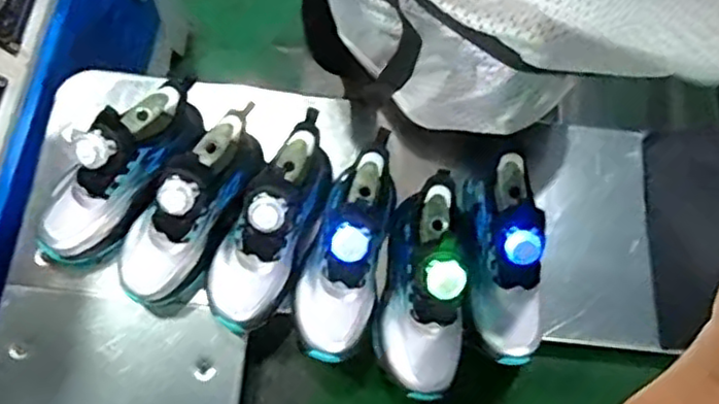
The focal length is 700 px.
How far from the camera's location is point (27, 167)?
84.4cm

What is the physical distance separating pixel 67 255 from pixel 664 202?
1.959 feet

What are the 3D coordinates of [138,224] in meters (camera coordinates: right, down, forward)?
(-0.208, 0.021, 0.663)

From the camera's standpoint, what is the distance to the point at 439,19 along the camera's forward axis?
54.3 cm

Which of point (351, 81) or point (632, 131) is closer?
point (632, 131)

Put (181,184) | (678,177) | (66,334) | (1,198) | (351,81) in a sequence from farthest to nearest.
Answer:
(351,81)
(1,198)
(678,177)
(66,334)
(181,184)

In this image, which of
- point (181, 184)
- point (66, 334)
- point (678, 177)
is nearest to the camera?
point (181, 184)

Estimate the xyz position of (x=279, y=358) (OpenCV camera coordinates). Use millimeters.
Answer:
(-79, 154, 692)

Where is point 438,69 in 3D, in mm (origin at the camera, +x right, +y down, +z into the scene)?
(68, -114, 604)

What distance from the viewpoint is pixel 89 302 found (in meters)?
0.669

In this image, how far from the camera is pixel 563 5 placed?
0.411 m

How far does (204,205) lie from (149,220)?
6.1 cm

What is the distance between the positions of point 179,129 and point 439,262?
10.97 inches

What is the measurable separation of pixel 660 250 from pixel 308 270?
0.360 metres

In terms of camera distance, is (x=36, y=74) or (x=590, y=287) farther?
(x=36, y=74)

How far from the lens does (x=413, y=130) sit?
2.518 ft

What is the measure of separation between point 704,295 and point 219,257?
18.32 inches

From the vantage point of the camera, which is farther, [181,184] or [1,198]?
[1,198]

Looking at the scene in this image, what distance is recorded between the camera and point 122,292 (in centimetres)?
67.3

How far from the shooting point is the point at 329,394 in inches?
26.98

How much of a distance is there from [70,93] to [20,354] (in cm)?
27.1

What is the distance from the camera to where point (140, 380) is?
2.174ft

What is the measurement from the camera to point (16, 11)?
2.740ft
